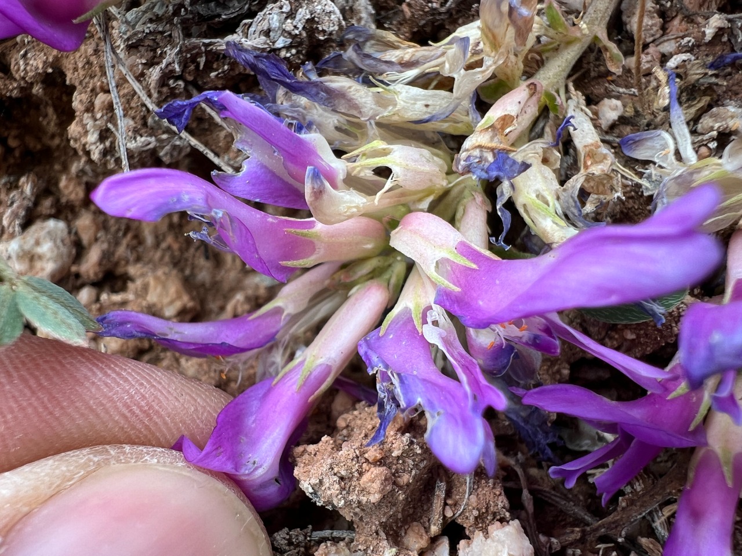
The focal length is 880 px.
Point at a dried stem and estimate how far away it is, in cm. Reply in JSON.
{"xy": [113, 87], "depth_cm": 9.1}
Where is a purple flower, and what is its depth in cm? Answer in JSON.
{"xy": [566, 264], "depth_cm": 6.0}
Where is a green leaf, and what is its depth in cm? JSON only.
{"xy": [633, 310], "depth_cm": 7.5}
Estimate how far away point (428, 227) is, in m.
0.079
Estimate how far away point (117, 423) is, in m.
0.085
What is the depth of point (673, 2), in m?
0.093
